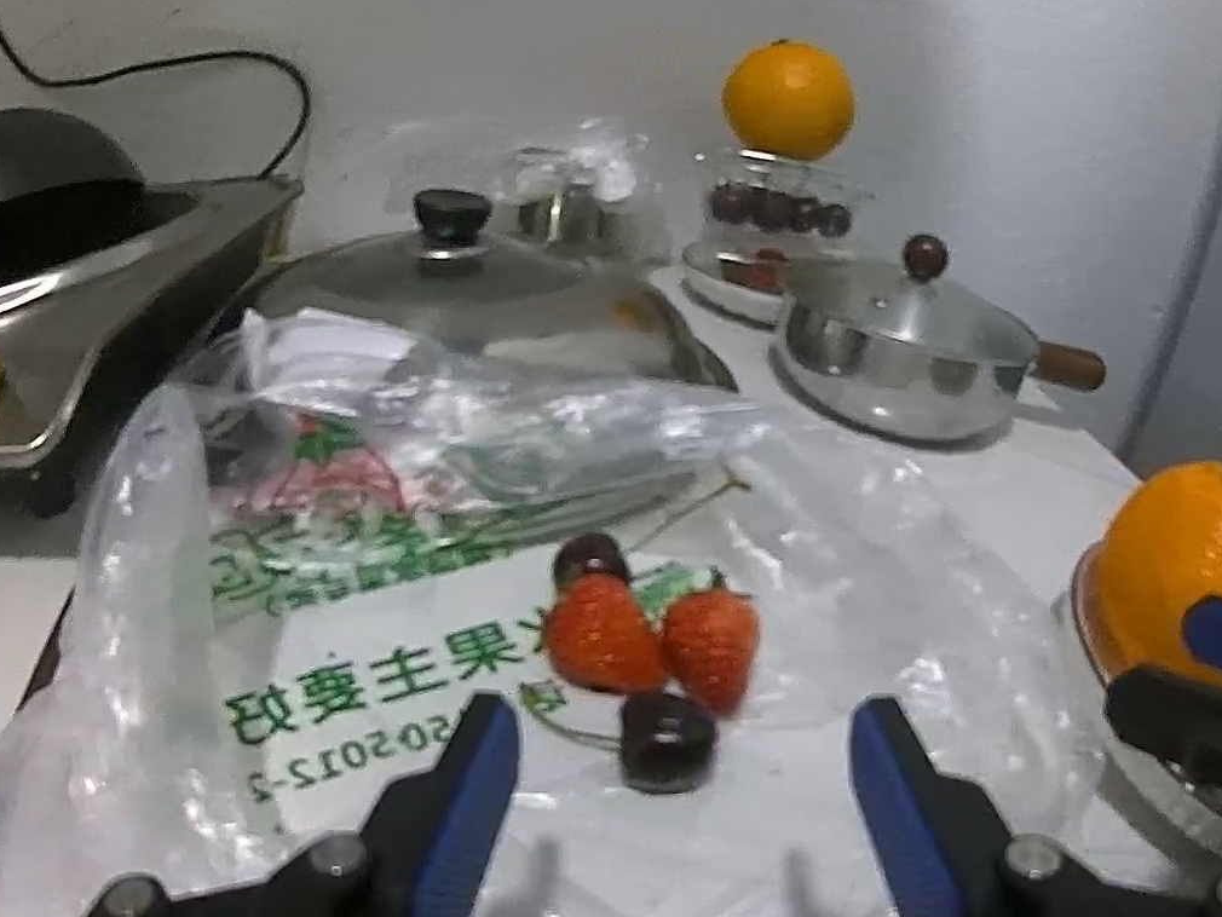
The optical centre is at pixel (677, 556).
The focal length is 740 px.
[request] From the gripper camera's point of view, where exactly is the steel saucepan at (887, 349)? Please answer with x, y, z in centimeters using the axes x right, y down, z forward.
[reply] (10.9, -9.3, 36.5)
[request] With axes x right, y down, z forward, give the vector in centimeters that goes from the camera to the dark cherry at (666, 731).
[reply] (-0.3, 5.4, 19.2)
